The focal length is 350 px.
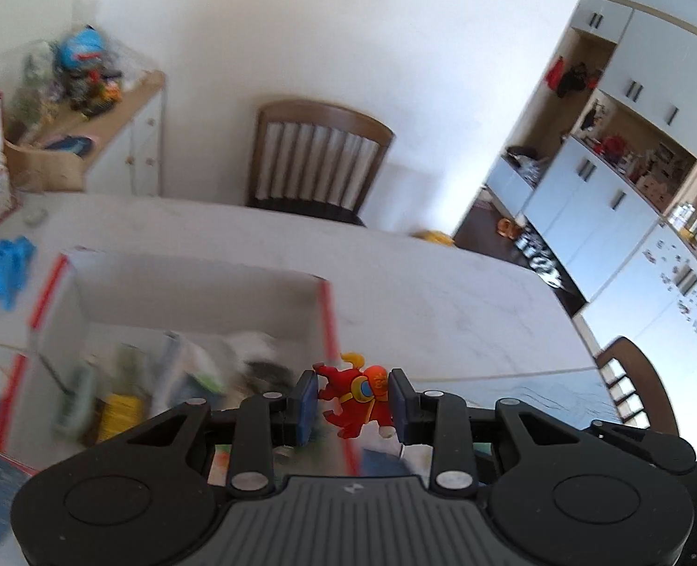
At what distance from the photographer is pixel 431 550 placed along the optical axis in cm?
4.0

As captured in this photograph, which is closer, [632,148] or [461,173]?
[461,173]

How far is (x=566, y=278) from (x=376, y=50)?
210.9 centimetres

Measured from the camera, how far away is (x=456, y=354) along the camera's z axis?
48.6cm

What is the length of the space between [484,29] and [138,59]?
3.668 feet

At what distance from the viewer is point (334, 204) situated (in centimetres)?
128.0

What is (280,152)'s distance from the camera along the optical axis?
3.576ft

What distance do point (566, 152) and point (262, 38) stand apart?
2.317 meters

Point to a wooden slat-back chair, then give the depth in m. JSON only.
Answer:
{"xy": [317, 160], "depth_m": 1.154}

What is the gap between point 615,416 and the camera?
1.623 feet

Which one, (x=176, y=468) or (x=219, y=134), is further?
(x=219, y=134)

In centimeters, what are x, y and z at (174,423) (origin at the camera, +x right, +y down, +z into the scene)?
(-4.7, 3.7, 8.0)

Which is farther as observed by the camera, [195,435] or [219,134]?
[219,134]

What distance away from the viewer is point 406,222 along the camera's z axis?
151.5cm

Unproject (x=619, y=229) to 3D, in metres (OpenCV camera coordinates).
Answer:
(1.744, -0.362, 1.737)

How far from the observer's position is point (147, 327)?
1.168 feet

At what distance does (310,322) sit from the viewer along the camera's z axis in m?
0.387

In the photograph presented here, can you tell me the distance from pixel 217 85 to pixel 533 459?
47.08 inches
